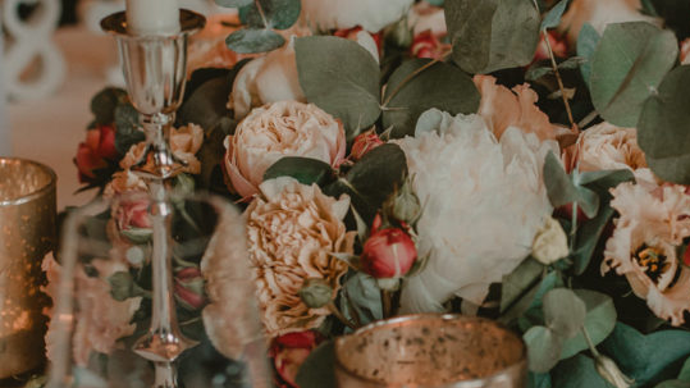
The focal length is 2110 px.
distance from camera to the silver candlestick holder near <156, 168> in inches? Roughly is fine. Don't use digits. thirty-five inches
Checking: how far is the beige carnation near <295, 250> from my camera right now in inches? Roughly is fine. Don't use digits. thirty-five inches
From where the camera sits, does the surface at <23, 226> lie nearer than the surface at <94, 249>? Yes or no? no
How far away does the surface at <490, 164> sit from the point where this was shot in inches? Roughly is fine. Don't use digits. thirty-four inches
